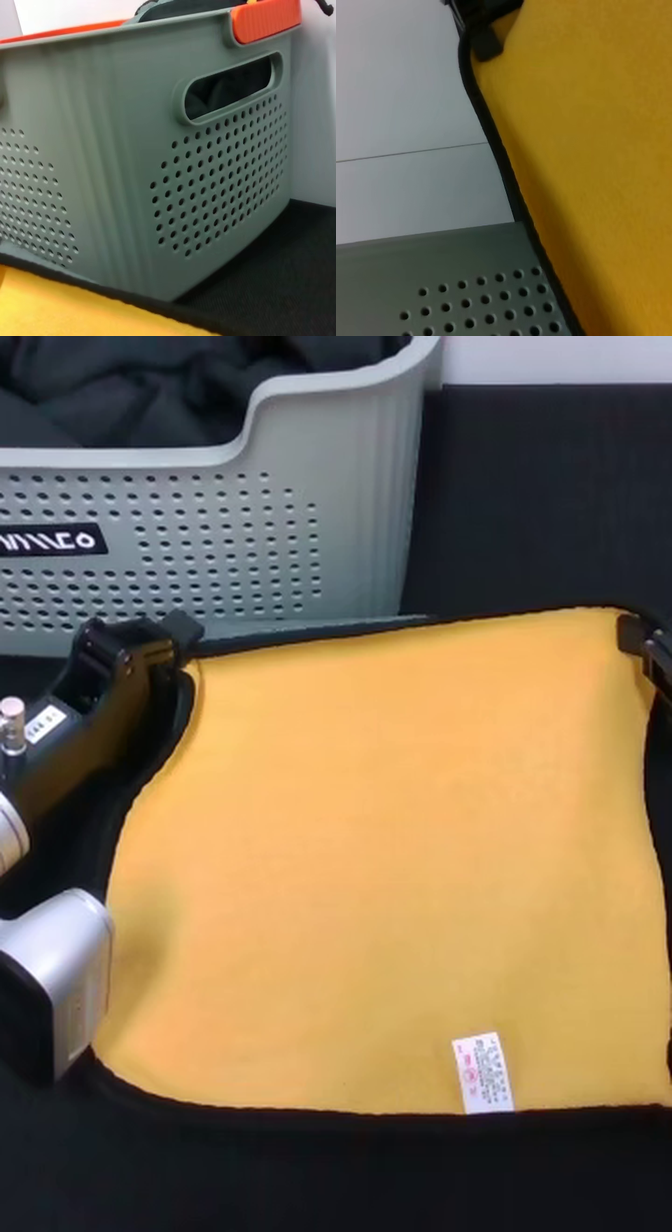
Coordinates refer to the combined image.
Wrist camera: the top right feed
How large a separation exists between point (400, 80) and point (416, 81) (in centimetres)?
2.2

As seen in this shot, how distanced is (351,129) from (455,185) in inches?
6.52

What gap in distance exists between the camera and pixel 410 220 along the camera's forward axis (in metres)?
0.499

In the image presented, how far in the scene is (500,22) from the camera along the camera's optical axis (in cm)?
28.5

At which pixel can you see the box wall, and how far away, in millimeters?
(440, 280), 214 millimeters

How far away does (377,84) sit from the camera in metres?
0.613

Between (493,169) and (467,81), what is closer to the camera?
(467,81)

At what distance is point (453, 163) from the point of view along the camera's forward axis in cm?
54.6

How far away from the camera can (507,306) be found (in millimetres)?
209

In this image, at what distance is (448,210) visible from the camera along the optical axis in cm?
50.9

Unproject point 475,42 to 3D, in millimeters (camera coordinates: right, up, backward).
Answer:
(-19, 82, -280)

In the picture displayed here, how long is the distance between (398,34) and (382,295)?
0.553 m

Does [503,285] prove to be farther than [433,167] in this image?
No

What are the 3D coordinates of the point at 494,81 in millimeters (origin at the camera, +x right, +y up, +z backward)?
(-6, 55, -269)

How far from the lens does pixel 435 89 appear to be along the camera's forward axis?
2.017 ft

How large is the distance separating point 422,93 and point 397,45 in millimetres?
108

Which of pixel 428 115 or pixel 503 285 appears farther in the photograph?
pixel 428 115

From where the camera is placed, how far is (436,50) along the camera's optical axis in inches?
25.97
